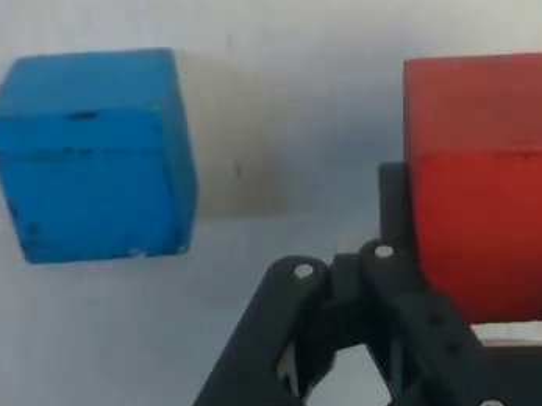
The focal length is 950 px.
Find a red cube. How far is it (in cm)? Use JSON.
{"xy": [517, 181], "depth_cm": 18.5}
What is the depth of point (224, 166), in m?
0.336
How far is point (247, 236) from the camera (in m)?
0.352
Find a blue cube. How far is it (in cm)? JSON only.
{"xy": [86, 135], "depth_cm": 27.2}
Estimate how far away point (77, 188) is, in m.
0.281
